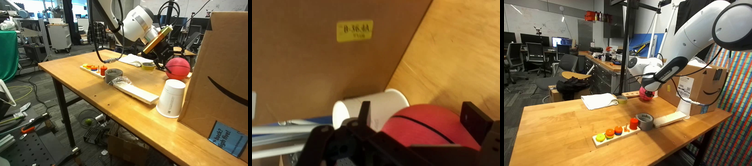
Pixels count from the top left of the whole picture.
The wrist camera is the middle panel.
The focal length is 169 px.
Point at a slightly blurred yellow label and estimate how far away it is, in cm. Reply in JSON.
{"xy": [354, 31], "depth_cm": 21.0}
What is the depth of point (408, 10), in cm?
23.4
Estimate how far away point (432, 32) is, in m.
0.25
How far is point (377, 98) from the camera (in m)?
0.28
